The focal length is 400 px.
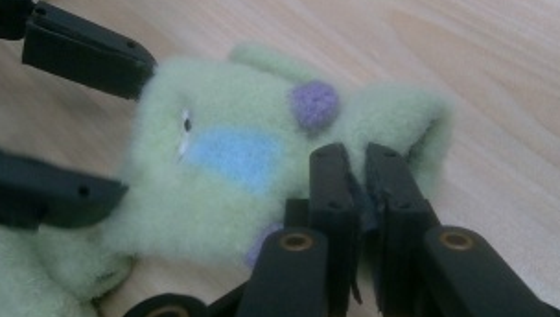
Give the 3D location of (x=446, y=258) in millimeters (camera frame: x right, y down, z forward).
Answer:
(26, 16, 61)

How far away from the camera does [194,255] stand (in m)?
0.096

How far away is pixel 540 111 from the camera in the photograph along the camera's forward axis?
132 millimetres

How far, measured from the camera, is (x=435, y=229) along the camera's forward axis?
0.226 feet

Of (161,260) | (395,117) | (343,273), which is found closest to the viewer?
(343,273)

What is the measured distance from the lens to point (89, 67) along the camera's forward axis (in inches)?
5.93

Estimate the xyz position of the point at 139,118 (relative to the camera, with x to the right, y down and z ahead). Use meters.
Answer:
(-0.040, -0.011, 0.117)

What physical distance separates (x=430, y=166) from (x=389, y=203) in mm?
37

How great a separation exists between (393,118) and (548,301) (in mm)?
76

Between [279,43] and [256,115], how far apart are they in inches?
3.06

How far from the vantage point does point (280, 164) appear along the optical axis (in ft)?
0.313

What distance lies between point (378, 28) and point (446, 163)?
0.063 m

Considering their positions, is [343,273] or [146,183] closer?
[343,273]

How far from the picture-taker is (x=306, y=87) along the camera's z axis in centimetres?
10.2

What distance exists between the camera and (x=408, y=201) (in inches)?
2.79

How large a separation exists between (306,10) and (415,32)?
0.047m

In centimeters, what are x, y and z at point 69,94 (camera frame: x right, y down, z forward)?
(-9.2, -2.8, 18.3)

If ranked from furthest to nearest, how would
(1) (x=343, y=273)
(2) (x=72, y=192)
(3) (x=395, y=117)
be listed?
1. (2) (x=72, y=192)
2. (3) (x=395, y=117)
3. (1) (x=343, y=273)

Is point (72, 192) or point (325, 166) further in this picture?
point (72, 192)

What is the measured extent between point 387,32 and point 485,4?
0.041 metres

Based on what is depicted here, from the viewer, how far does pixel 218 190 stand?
97mm

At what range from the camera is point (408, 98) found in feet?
0.307

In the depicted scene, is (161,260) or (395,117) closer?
(395,117)
